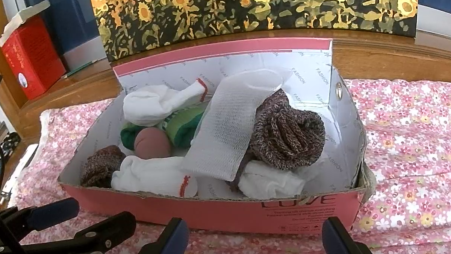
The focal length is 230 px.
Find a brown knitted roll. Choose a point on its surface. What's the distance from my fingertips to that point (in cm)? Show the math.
Where the fingertips would meet: at (258, 223), depth ≈ 12.9 cm
Brown knitted roll: at (289, 136), depth ≈ 14.7 cm
Forward = object depth - fingertip depth = 14.7 - 12.9 = 1.8 cm
Right of the fingertips ≈ 2.0 cm
Down from the fingertips ≈ -5.1 cm
Distance = √(forward² + right² + down²) = √(1.8² + 2.0² + (-5.1)²) = 5.8 cm
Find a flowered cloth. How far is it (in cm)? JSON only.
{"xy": [444, 170], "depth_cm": 17.7}
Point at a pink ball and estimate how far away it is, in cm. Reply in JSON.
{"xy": [151, 142], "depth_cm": 20.8}
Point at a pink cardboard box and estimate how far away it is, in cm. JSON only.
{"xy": [241, 215], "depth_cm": 14.5}
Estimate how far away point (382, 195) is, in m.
0.175
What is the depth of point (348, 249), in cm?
8.2
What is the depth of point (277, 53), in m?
0.222
